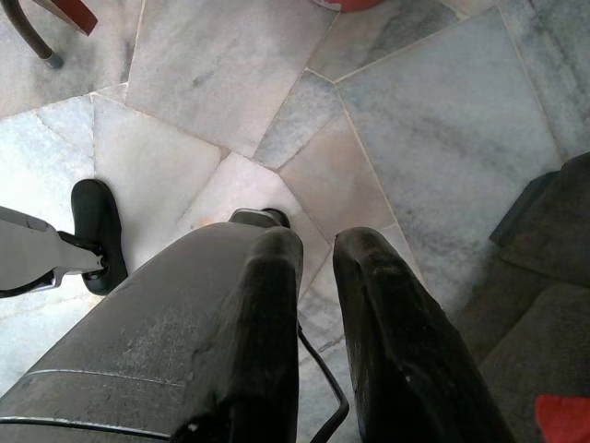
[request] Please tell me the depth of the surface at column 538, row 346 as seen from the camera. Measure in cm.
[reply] 35.5 cm
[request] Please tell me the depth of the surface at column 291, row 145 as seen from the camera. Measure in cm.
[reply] 62.0 cm
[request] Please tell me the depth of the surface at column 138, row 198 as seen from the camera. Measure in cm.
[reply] 63.0 cm
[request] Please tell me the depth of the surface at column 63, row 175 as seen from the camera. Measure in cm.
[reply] 62.7 cm
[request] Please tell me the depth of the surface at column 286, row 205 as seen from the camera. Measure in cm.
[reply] 63.2 cm
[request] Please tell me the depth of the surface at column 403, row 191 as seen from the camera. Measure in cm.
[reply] 62.8 cm
